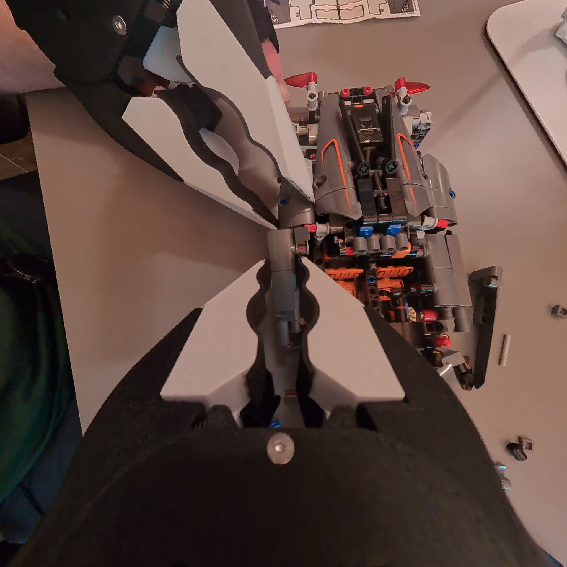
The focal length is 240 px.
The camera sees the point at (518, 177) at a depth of 20.6 cm.
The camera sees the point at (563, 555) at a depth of 15.5 cm.
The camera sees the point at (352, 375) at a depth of 6.9 cm.
